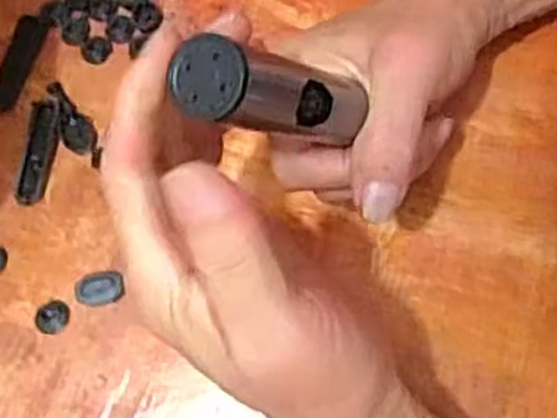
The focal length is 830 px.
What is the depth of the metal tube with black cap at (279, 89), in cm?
27.4
